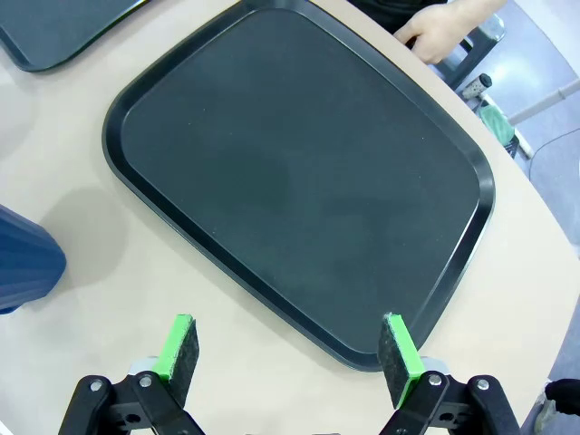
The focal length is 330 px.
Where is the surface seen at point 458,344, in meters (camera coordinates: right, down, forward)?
(0.171, 0.122, 0.289)

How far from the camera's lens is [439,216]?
29.9 centimetres

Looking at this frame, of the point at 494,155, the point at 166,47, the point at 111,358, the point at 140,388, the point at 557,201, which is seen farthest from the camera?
the point at 557,201

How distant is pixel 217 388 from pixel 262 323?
0.066 m

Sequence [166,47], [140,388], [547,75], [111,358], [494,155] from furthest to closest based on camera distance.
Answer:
[547,75], [494,155], [166,47], [111,358], [140,388]

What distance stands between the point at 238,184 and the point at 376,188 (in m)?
0.123

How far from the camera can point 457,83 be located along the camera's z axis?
53.06 inches

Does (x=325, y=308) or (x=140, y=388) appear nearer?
(x=140, y=388)

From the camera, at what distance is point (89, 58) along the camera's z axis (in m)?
0.253

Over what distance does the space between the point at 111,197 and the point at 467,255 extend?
329 mm

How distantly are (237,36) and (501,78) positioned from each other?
197.1 centimetres

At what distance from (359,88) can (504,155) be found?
207mm

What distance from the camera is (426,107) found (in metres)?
0.312

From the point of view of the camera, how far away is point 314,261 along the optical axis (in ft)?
0.872

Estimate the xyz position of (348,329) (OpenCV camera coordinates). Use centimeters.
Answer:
(4.8, 8.7, 26.3)

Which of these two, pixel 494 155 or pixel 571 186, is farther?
pixel 571 186

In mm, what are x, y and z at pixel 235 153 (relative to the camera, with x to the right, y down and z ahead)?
(-46, -60, 266)

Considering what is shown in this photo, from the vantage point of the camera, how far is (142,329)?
0.763 ft

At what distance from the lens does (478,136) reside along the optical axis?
332mm

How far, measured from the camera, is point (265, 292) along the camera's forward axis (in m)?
0.247

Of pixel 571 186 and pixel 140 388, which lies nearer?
pixel 140 388

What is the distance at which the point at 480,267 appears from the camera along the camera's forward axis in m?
0.307

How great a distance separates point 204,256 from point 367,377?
177 millimetres
